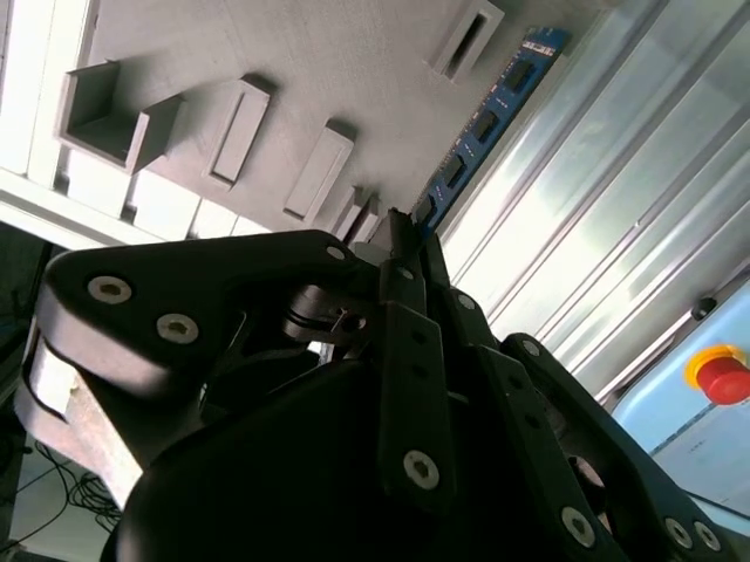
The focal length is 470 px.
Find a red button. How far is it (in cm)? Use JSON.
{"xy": [722, 377], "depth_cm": 27.7}
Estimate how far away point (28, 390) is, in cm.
8.1
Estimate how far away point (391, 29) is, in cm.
22.2
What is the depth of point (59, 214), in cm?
28.2
